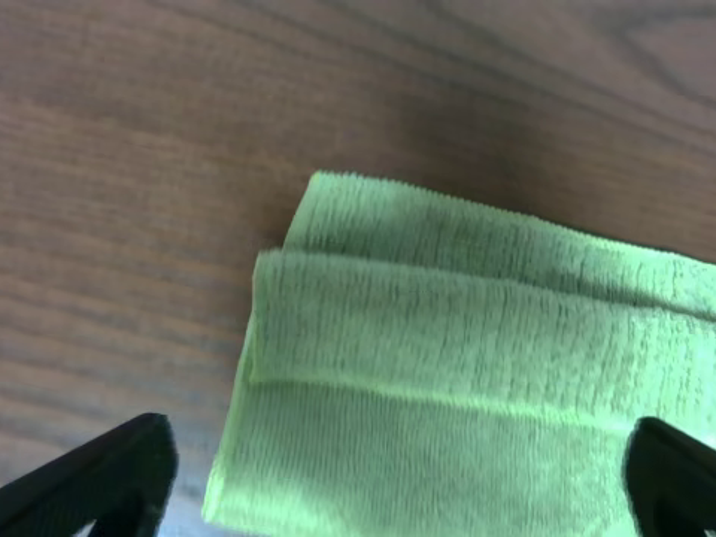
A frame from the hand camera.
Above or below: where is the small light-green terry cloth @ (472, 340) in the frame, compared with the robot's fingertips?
above

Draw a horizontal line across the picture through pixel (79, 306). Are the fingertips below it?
yes

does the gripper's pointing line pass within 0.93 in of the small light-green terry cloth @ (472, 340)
no

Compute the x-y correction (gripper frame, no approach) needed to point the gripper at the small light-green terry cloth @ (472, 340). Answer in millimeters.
right: 31 mm and down: 38 mm

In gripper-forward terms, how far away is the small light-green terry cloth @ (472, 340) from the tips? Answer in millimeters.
90 mm

